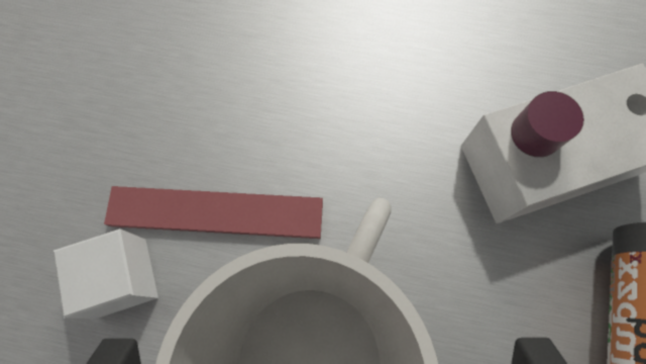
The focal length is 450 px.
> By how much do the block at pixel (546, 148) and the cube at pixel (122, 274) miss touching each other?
19.8 cm.
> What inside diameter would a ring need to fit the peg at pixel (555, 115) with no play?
2.6 cm.
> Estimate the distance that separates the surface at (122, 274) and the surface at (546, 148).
21.7 cm.
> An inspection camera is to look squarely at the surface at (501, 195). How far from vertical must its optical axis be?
90 degrees.
